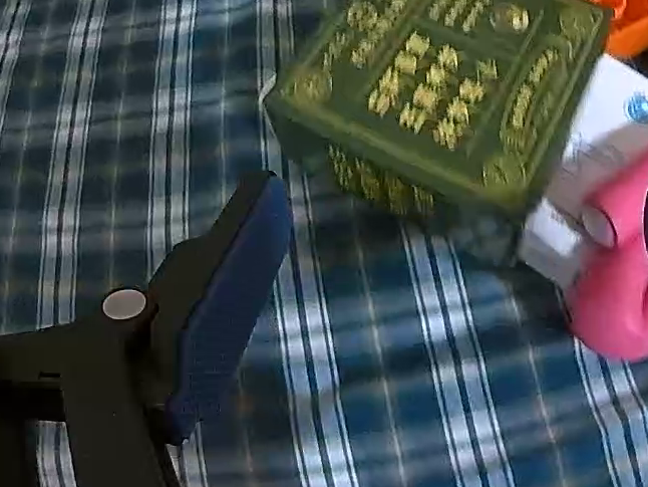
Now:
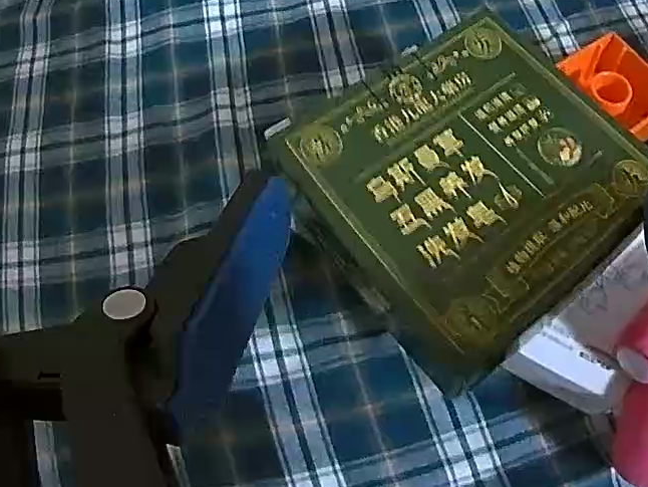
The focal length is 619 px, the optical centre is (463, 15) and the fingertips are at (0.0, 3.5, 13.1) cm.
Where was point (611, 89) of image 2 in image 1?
out of view
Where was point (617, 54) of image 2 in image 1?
out of view
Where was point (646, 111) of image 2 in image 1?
[637, 18]
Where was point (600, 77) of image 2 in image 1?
out of view
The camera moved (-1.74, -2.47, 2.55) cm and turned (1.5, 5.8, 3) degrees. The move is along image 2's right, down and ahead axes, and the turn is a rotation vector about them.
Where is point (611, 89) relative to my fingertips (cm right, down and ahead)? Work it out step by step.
Same point in image 1: out of view, so can't triangulate
Depth ≈ 18.4 cm
Right of the camera = (x - centre x) × depth / focal length = (611 - 463) × 18.4 / 619 = 4.4 cm
Down from the camera = (y - centre y) × depth / focal length = (89 - 15) × 18.4 / 619 = 2.2 cm
Offset = (right, down, depth) - fingertips = (4.4, 2.2, 18.4) - (0.0, 3.5, 13.1) = (4.4, -1.3, 5.3) cm
Between the fingers? no
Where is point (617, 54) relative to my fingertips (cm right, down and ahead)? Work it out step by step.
Same point in image 1: out of view, so can't triangulate
Depth ≈ 19.0 cm
Right of the camera = (x - centre x) × depth / focal length = (617 - 463) × 19.0 / 619 = 4.7 cm
Down from the camera = (y - centre y) × depth / focal length = (54 - 15) × 19.0 / 619 = 1.2 cm
Offset = (right, down, depth) - fingertips = (4.7, 1.2, 19.0) - (0.0, 3.5, 13.1) = (4.7, -2.3, 5.9) cm
Between the fingers? no
